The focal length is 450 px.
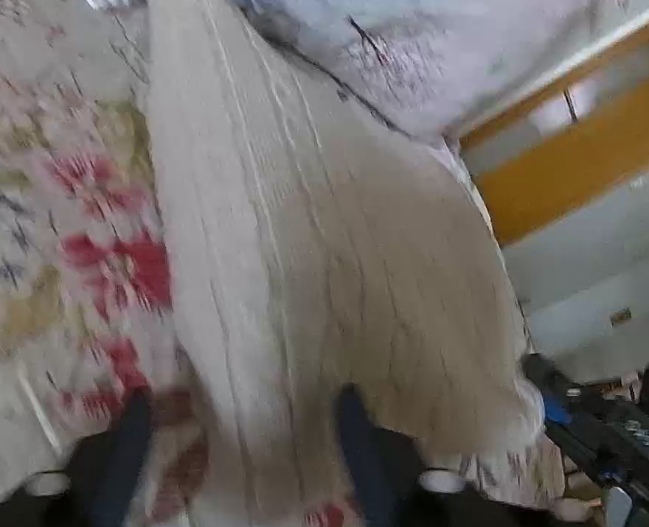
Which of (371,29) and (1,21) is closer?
(1,21)

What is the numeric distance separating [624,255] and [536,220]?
169.1cm

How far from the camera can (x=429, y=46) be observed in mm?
355

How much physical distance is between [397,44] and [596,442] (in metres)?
0.349

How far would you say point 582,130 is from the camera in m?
1.525

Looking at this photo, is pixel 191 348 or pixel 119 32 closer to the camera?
pixel 191 348

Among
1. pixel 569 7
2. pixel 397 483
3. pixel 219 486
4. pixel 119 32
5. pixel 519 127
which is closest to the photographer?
pixel 397 483

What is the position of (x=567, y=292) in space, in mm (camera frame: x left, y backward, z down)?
(-1890, -3145, 198)

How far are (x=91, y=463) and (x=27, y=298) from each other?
0.056 meters

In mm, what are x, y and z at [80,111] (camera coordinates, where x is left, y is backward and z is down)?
(93, -153, -62)

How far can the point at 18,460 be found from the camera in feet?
0.271

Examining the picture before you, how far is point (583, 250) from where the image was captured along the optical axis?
8.456ft

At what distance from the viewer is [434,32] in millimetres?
342

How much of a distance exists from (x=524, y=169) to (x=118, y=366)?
1.813m

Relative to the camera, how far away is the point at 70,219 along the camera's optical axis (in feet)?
0.432

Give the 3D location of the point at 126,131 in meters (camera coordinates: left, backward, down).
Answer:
(0.080, -0.170, -0.056)

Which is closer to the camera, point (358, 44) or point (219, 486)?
point (219, 486)

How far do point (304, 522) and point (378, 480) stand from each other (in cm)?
9.0

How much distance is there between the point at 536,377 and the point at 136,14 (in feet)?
1.054

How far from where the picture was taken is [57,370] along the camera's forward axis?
0.103 m

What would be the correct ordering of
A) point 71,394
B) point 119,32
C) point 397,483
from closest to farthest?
point 397,483 < point 71,394 < point 119,32

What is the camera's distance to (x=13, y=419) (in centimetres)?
8.6

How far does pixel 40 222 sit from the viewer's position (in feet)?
0.395
